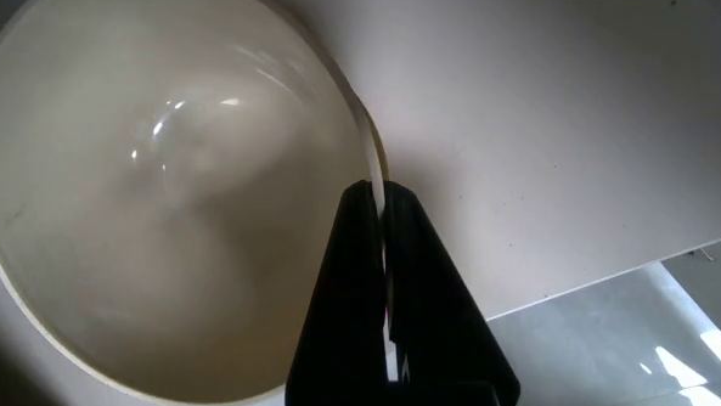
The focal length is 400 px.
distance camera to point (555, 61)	17.2 cm.
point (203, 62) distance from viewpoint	17.3 cm.
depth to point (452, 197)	18.6 cm.
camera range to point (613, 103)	16.3 cm.
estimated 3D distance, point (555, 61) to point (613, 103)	2.9 cm.
